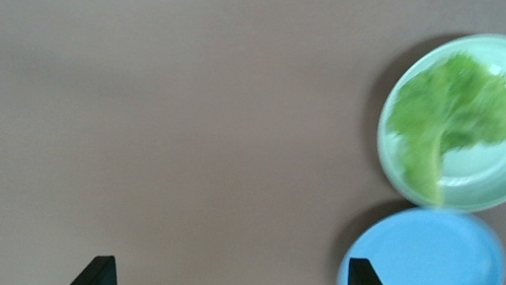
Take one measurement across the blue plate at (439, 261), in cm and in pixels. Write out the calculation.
Real size: about 20.0 cm
Opposite edges: (347, 253), (503, 282)
Apparent size = sqrt((503 - 347)^2 + (282 - 253)^2) = 159 px
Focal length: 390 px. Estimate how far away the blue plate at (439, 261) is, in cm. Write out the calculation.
Depth = focal length * real size / apparent size = 390 * 20.0 / 159 = 49.1 cm
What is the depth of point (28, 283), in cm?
53.8
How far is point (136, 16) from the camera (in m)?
0.430
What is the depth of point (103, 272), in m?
0.138
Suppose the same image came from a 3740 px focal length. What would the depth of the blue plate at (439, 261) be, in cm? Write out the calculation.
Depth = focal length * real size / apparent size = 3740 * 20.0 / 159 = 470.4 cm
